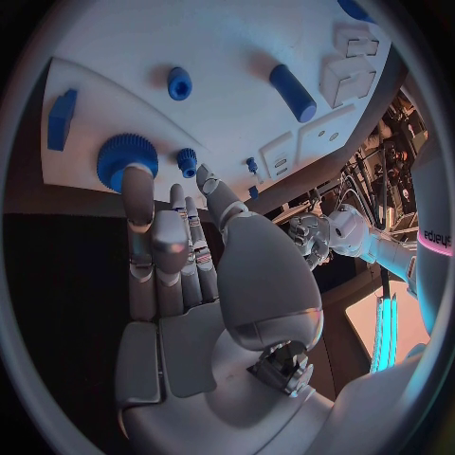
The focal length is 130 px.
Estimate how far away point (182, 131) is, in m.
0.10
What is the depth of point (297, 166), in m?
0.25
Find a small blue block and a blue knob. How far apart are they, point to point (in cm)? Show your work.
Small blue block: pixel (253, 191), depth: about 27.8 cm
Blue knob: pixel (187, 160), depth: about 11.9 cm
Gap across the image: about 10.4 cm
Depth gap = 27.8 - 11.9 = 15.9 cm
Straight-line distance = sqrt(gap across the image^2 + depth gap^2) = sqrt(10.4^2 + 15.9^2) = 19.0 cm
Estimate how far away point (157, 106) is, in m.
0.07
